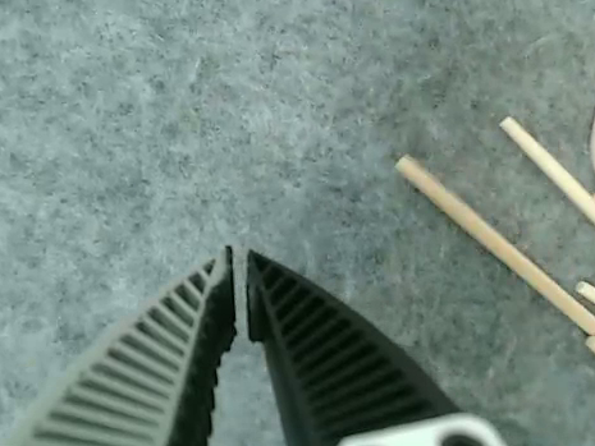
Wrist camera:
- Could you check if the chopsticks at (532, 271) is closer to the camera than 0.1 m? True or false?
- false
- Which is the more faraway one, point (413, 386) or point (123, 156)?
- point (123, 156)
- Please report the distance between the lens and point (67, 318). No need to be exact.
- 0.15 m
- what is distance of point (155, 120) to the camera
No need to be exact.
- 0.15 m
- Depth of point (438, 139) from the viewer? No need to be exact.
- 0.16 m
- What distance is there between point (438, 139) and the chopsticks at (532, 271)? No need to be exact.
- 0.05 m
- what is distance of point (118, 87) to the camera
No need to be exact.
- 0.15 m
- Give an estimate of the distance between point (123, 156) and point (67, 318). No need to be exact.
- 0.04 m
